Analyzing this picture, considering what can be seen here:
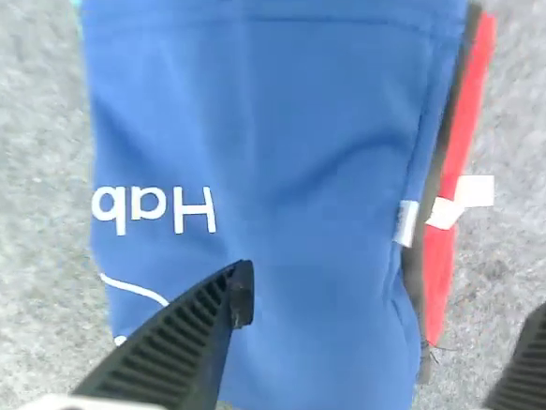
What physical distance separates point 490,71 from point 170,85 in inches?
6.47

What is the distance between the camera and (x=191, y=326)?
10.0 centimetres

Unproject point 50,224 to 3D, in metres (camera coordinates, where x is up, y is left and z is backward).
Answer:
(-0.011, 0.128, -0.248)

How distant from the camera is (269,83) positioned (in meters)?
0.162

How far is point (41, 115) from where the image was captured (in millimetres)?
235

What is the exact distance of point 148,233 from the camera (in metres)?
0.195

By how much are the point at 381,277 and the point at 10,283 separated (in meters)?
0.221

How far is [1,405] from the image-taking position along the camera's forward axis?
27.8 cm

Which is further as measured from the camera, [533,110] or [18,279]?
[18,279]

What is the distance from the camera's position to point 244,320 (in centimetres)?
12.3

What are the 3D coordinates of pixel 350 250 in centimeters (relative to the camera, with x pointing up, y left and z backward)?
(-1.8, -3.0, -16.1)

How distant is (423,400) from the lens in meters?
0.253

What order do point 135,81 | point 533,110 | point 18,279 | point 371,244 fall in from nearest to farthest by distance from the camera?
point 371,244, point 135,81, point 533,110, point 18,279

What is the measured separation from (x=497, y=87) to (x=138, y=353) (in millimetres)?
219

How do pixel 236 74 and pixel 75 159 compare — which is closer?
pixel 236 74

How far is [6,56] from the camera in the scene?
0.229m

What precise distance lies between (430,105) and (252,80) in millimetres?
67

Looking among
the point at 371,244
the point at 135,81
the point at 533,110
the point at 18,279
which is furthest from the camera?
the point at 18,279

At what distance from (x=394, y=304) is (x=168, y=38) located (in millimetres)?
140

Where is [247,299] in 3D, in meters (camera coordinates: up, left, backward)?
(-0.027, 0.007, -0.121)

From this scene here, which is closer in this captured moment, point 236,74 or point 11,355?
point 236,74

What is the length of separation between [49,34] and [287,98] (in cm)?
14.6

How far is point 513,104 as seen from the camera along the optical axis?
22.3 centimetres
